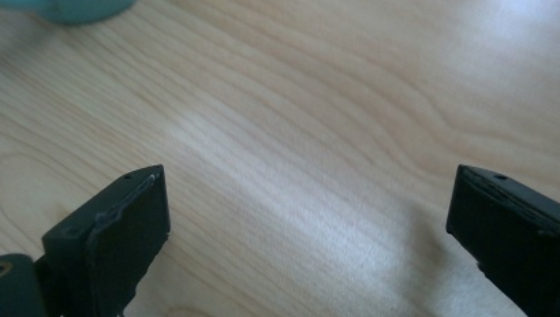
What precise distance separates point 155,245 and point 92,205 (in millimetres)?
22

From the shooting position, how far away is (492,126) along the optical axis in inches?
4.85

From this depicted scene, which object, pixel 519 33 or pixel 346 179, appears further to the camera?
pixel 519 33

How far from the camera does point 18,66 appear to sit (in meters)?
0.149

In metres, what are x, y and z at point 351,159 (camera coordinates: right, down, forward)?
(0.029, 0.000, 0.119)

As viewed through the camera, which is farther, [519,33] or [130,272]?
[519,33]

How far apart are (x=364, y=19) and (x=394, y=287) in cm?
12.9

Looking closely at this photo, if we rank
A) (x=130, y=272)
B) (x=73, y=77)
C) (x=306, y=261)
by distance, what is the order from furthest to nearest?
(x=73, y=77), (x=306, y=261), (x=130, y=272)

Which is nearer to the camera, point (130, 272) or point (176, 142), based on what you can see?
point (130, 272)

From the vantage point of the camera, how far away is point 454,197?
87mm

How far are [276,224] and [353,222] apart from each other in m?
0.028

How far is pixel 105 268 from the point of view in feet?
0.198

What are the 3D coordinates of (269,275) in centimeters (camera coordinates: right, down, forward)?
(-0.3, 4.0, 10.2)

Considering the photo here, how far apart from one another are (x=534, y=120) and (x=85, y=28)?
0.733ft

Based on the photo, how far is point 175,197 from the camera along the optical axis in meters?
0.115

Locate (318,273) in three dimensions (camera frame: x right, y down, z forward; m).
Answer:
(0.013, 0.040, 0.101)

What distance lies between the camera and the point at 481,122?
12.4 cm

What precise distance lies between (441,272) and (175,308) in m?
0.090

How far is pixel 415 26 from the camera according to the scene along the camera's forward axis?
0.151m

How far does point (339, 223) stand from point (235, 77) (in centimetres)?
8.2

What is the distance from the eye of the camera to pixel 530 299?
65mm

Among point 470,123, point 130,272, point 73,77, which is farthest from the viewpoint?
point 73,77

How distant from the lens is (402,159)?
119 millimetres
